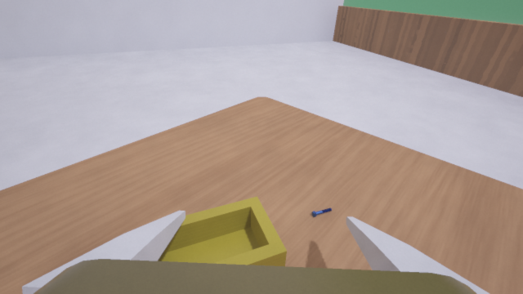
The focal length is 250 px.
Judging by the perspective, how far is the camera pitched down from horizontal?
~32°

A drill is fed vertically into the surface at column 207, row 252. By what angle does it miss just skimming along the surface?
~90°

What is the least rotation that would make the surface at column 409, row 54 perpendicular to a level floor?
~0°

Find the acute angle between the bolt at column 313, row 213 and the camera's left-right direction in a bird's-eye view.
~20°

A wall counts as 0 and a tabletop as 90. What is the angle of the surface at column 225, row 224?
~0°

